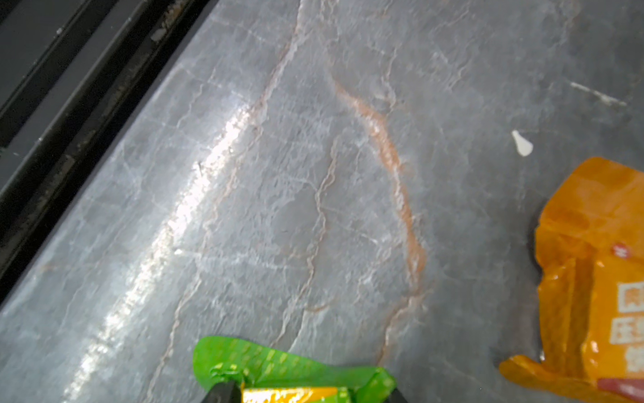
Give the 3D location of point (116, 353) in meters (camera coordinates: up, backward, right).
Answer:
(-0.047, -0.092, -0.069)

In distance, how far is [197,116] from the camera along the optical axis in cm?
11.5

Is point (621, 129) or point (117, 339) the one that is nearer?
point (117, 339)

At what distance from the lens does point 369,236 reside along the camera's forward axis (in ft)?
0.373

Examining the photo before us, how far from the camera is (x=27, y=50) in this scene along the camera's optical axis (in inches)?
4.32

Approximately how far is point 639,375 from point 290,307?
0.110m

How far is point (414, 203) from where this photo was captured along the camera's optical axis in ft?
0.391

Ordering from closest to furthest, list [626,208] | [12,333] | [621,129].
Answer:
1. [12,333]
2. [626,208]
3. [621,129]

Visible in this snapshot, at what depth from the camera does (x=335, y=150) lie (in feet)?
0.392

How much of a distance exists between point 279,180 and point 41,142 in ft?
0.284

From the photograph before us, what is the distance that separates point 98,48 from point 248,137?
65 millimetres

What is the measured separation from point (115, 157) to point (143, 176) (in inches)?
0.49

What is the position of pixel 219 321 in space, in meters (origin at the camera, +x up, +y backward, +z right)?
(-0.039, -0.099, -0.036)

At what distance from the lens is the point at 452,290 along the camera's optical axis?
113 mm

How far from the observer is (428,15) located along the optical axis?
0.459 feet

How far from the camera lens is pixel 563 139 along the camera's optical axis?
134 millimetres

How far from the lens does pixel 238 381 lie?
0.090m

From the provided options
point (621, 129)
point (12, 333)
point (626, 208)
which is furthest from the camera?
point (621, 129)

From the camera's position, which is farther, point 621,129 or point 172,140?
point 621,129

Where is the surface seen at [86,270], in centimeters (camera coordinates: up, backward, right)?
(-2.2, -9.7, -8.2)

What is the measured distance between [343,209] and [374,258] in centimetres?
2.1

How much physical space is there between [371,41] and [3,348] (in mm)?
170
